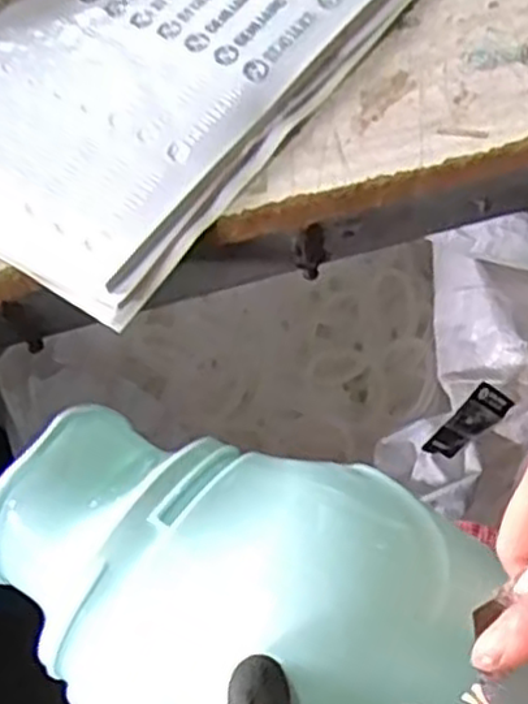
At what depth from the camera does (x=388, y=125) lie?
437mm

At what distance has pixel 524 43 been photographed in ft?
1.488

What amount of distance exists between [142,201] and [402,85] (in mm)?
143

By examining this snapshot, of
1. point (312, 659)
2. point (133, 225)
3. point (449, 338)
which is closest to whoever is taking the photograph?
point (312, 659)

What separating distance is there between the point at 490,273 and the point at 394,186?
6.45 inches

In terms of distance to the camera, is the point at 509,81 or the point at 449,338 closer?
the point at 509,81

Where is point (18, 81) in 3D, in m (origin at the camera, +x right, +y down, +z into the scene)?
(-0.119, -0.129, 0.471)

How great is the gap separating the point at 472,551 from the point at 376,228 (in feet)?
0.726

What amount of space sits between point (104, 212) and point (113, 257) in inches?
0.96

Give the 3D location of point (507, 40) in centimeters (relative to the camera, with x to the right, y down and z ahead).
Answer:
(12.4, -15.3, 45.6)

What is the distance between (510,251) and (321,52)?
16.4 cm

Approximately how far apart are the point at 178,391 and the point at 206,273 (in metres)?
0.206

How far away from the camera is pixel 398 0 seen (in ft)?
1.563

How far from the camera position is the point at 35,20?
0.497 meters

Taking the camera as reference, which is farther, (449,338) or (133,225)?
(449,338)

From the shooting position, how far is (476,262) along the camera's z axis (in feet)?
1.818

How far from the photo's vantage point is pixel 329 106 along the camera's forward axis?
1.476 feet

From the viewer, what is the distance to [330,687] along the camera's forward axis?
0.219 m

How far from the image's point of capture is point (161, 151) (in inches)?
16.91

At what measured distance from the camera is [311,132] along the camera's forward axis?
0.441 meters

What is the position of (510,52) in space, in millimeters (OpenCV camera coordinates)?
(124, -146, 451)

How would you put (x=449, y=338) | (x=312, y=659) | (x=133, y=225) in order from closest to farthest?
(x=312, y=659) → (x=133, y=225) → (x=449, y=338)
